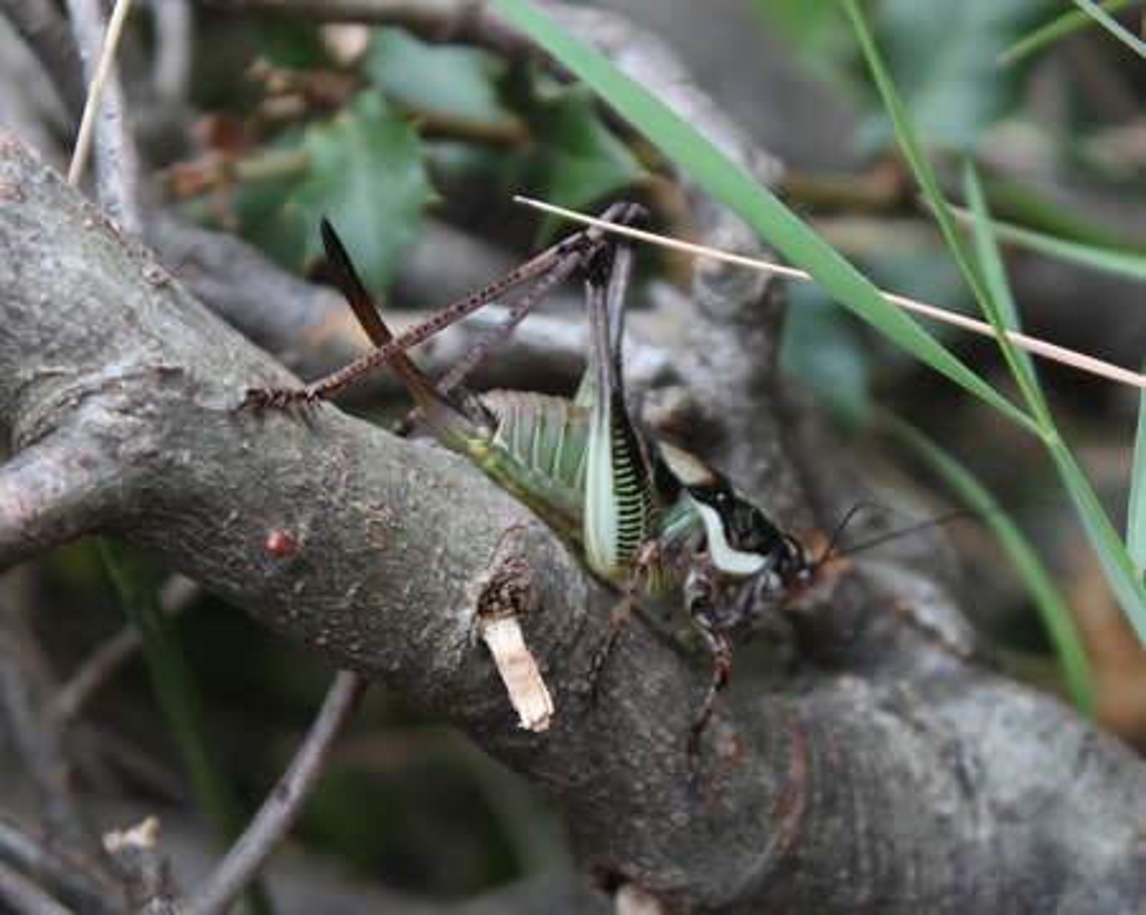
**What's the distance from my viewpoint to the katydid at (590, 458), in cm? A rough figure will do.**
Roughly 13 cm.

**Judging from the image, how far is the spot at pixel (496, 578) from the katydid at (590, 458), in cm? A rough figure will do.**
Roughly 2 cm.

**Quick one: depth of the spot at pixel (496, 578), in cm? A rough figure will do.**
Roughly 11 cm.

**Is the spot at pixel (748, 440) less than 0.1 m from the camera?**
No.

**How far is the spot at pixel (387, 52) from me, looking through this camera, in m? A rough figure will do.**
Roughly 0.16 m.

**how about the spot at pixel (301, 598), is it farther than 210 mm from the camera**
No.

